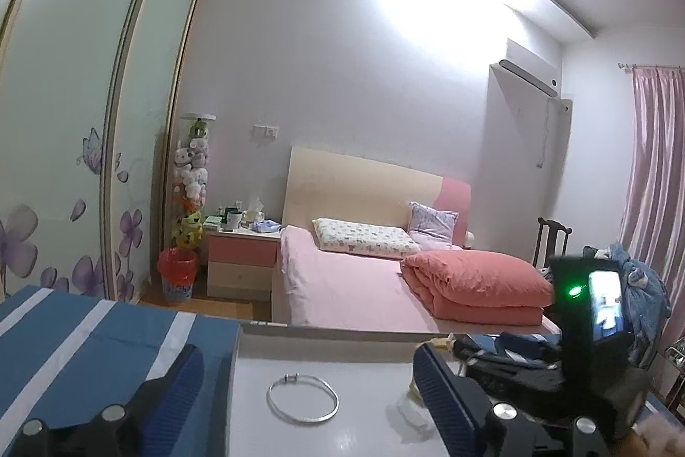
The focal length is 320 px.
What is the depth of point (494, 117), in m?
2.175
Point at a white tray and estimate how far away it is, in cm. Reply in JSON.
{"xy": [380, 439], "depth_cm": 26.1}
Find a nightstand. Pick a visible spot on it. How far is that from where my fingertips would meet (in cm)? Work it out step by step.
Where the fingertips would meet: pixel (309, 349), depth ≈ 13.1 cm
Nightstand: pixel (240, 255), depth ≈ 194.6 cm
Ahead = object depth - fingertip depth = 194.6 - 13.1 = 181.5 cm
Right of the fingertips ≈ -43.4 cm
Down from the fingertips ≈ -10.9 cm
Straight-line distance = √(ahead² + right² + down²) = √(181.5² + (-43.4)² + (-10.9)²) = 186.9 cm
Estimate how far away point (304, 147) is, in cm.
210.9
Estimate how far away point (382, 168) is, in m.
2.168
